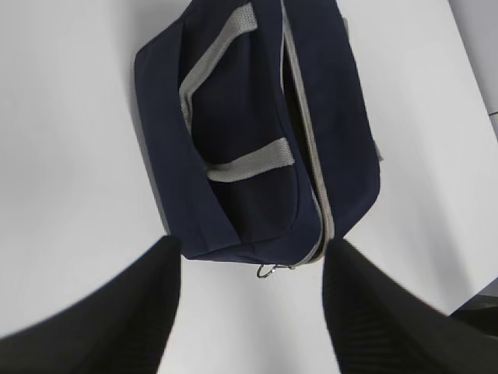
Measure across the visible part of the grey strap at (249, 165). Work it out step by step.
Physical size ~ 1.7 cm
Endpoints: (246, 154), (253, 175)
Size in the image = sqrt((253 - 246)**2 + (175 - 154)**2) = 22 px
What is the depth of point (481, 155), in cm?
66.9
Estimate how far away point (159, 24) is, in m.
0.408
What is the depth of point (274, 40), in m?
0.259
